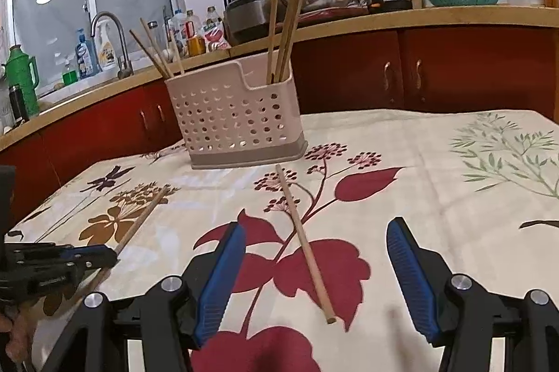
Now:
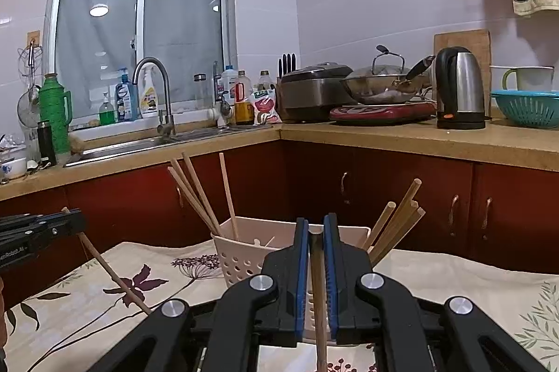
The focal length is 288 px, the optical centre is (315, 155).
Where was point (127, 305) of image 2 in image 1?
[100, 190]
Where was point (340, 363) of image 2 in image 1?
[281, 171]
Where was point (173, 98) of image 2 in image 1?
[129, 49]
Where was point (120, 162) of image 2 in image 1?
[88, 97]
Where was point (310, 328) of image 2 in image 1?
[256, 148]
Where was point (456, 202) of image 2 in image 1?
[389, 69]
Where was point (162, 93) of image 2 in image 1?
[118, 44]
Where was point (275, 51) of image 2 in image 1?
out of view
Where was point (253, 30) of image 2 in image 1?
out of view
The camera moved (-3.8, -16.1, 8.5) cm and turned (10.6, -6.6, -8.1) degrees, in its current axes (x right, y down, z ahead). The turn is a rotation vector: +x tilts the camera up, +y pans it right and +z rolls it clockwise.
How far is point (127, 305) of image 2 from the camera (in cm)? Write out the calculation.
Same point in image 1: (100, 190)
Lens distortion: too large to triangulate
Estimated depth: about 35.6 cm
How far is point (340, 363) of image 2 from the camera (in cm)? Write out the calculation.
Same point in image 1: (281, 171)
Lens distortion: too large to triangulate
Estimated depth: about 27.0 cm
